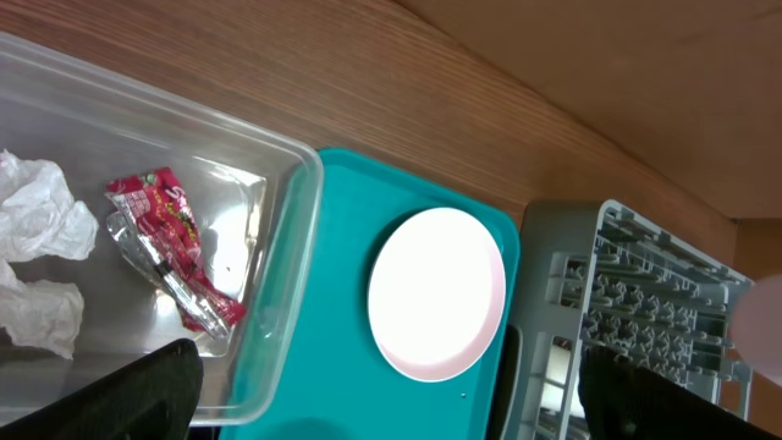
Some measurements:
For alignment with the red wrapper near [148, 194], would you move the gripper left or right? left
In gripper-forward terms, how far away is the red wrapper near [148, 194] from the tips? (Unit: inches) approx. 8 in
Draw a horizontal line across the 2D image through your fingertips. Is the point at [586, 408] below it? yes
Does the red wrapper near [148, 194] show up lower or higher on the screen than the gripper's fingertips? higher
